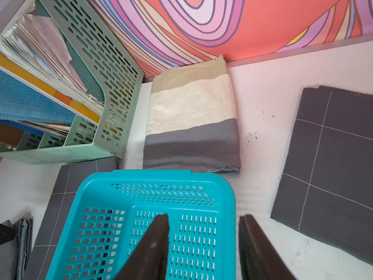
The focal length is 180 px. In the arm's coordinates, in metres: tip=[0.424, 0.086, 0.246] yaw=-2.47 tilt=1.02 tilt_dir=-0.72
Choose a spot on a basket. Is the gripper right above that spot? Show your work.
Basket: at (153, 178)
Spot straight below the gripper: (247, 232)
Error right in the image ≈ -0.125 m
Error up in the image ≈ 0.063 m
Image right, in the arm's axes = (cos(yaw), sin(yaw)) = (cos(-2.47), sin(-2.47)) = (-0.783, -0.622)
Image up, in the arm's axes = (-sin(yaw), cos(yaw)) = (0.622, -0.783)
Move = error right × image right + error up × image up = -0.125 × (-0.783, -0.622) + 0.063 × (0.622, -0.783) = (0.137, 0.028) m
New position = tip + move = (0.424, 0.086) + (0.137, 0.028) = (0.561, 0.114) m
Distance to move = √(0.137² + 0.028²) = 0.140 m
Lined up (within 0.02 m)? 0.140 ≥ 0.02, so no
